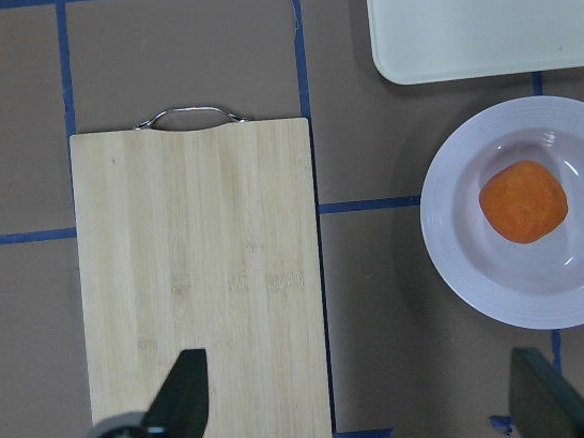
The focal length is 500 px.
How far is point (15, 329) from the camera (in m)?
0.516
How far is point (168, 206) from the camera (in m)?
0.505
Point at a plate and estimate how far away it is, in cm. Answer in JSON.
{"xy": [559, 282], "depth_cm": 50.5}
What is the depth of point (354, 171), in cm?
51.6
